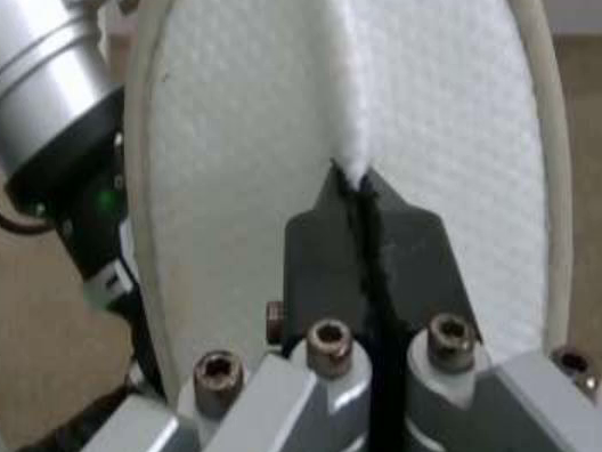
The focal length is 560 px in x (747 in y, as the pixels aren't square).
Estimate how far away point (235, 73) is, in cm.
14.1
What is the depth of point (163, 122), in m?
0.149
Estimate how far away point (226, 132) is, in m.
0.146
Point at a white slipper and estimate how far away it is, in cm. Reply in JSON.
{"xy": [342, 5], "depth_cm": 12.8}
